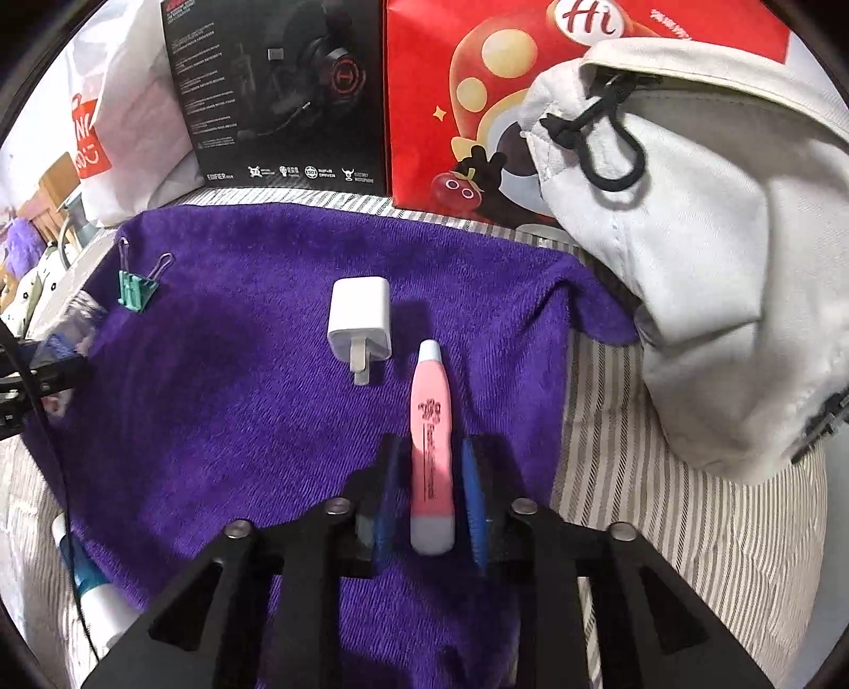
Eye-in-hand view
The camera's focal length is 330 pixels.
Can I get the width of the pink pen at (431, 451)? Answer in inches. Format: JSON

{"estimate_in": 0.6}

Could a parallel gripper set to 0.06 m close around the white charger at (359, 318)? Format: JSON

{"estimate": true}

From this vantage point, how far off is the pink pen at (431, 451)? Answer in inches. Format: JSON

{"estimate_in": 4.6}

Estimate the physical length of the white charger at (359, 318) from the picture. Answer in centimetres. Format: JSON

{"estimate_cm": 4.7}

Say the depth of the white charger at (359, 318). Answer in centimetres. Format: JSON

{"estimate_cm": 12.8}

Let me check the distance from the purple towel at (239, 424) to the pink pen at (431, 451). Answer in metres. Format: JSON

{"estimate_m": 0.089}

